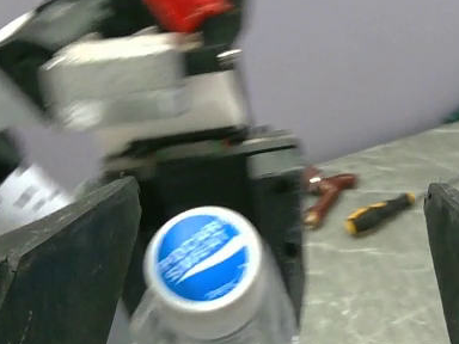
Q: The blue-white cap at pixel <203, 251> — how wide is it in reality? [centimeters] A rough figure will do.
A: 3
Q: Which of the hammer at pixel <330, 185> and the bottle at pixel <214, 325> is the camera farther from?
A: hammer
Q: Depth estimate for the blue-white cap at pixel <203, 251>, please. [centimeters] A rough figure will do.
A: 13
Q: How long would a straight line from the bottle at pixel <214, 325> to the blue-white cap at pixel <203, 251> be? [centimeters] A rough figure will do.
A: 2
